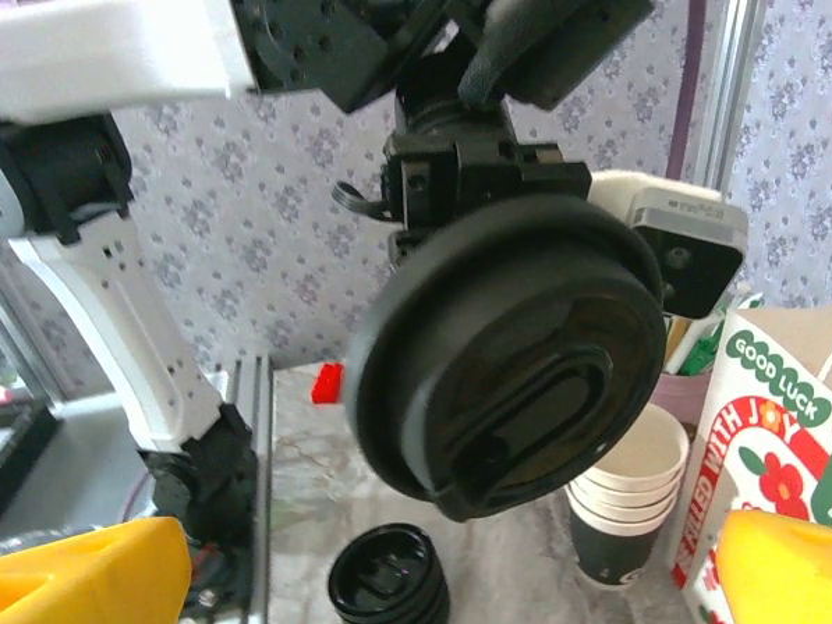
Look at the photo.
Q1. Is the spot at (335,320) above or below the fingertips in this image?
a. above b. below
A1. a.

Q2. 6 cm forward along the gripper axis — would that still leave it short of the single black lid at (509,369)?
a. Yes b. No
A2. b.

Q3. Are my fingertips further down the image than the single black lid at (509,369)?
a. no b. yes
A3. b.

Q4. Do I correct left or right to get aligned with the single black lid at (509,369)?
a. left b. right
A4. b.

